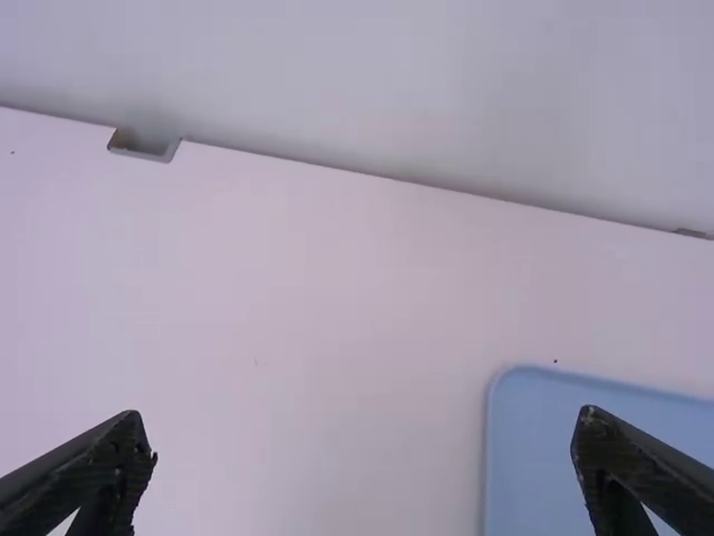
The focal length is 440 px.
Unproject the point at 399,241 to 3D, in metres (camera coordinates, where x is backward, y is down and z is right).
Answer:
(-0.412, -0.029, 0.039)

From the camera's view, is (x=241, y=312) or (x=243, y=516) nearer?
(x=243, y=516)

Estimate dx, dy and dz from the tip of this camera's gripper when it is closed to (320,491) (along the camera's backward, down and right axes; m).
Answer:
(-0.212, 0.119, -0.027)

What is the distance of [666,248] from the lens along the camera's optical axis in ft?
1.461

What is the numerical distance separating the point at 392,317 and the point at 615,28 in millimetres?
269

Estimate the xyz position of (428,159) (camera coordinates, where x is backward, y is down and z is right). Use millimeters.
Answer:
(-443, -115, 71)

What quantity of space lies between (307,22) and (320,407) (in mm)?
295

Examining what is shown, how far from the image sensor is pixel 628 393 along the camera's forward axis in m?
0.364

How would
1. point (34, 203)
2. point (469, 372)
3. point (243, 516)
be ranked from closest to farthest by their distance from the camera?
point (243, 516)
point (469, 372)
point (34, 203)

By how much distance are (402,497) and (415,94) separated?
32.3 cm

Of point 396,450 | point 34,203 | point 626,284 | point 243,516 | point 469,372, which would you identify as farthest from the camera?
point 626,284

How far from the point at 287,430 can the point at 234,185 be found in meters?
0.232

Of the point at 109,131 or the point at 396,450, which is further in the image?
the point at 109,131

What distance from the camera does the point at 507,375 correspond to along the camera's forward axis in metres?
0.358

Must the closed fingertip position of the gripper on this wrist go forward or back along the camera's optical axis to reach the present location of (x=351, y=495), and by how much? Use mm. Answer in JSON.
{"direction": "forward", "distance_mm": 213}

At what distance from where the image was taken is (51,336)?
33.5 centimetres

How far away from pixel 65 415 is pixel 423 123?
0.374 m

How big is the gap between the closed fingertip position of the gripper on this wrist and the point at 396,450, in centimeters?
25.1

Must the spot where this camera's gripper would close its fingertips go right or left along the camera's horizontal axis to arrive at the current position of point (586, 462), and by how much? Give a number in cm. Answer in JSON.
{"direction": "right", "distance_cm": 4.6}

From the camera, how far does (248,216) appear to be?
0.406 metres

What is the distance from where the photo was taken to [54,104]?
0.448 metres

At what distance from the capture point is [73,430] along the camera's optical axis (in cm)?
30.7

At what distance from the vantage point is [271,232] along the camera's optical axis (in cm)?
40.0

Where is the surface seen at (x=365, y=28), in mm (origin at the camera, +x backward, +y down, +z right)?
(-332, -187, 5)

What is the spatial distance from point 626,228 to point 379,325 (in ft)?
0.948

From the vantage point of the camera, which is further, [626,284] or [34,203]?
[626,284]

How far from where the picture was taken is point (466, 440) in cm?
33.4
